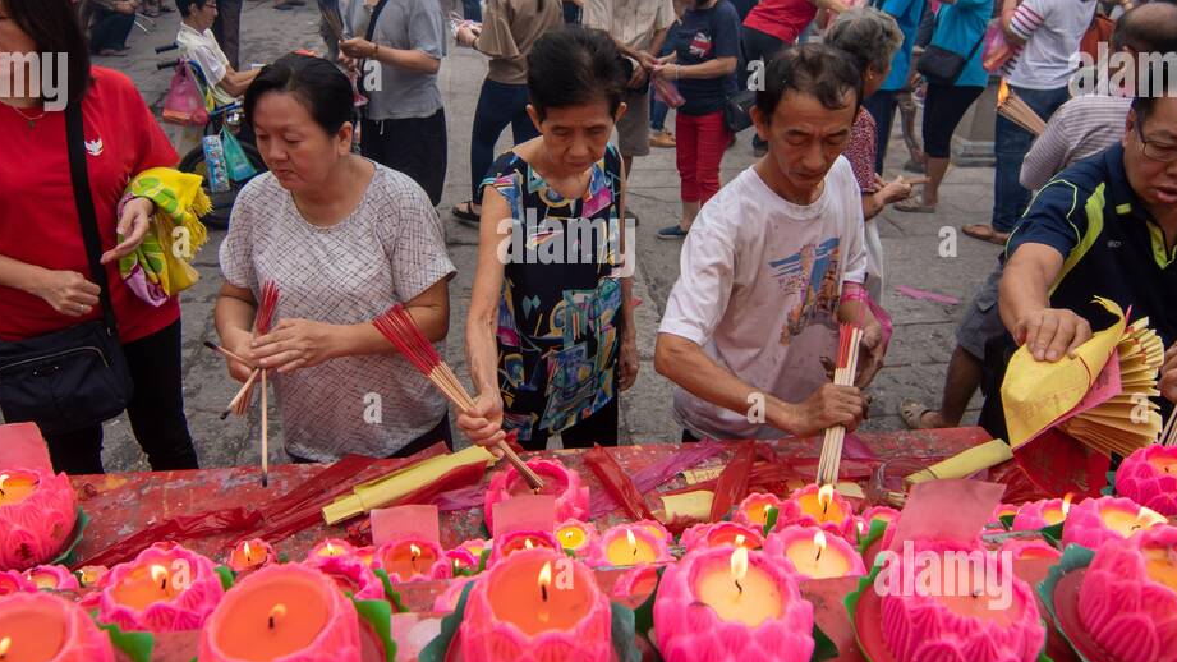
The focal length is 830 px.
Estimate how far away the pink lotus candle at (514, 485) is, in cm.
183.8
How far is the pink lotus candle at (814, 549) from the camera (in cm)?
135.5
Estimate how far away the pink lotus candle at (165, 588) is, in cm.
132.8
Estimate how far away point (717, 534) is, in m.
1.527
